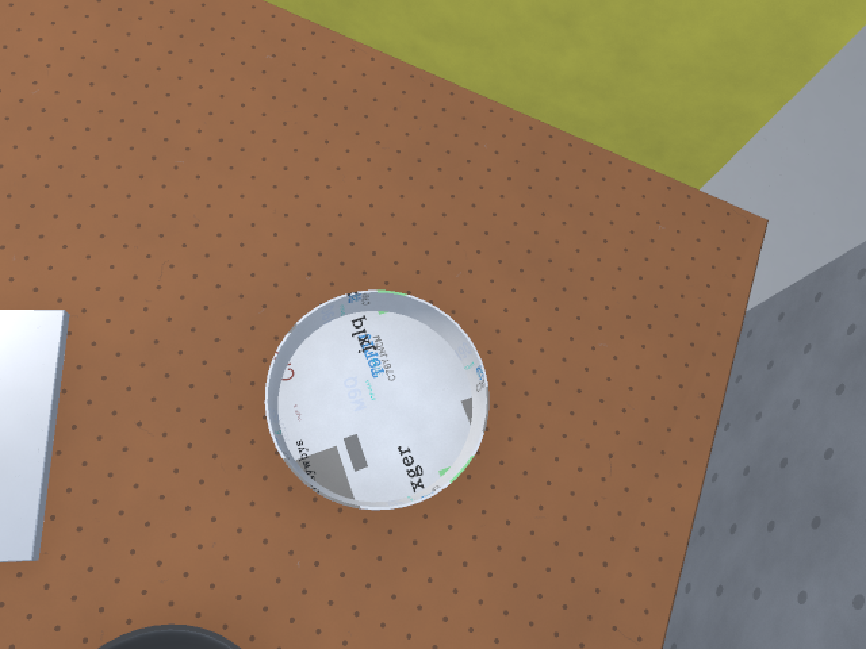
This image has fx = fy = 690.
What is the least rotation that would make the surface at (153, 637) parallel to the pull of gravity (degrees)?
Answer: 32
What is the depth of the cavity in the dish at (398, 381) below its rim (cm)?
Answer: 2.1
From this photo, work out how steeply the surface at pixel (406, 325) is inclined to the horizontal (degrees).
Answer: 1
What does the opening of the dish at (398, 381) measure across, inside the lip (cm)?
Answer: 12.3
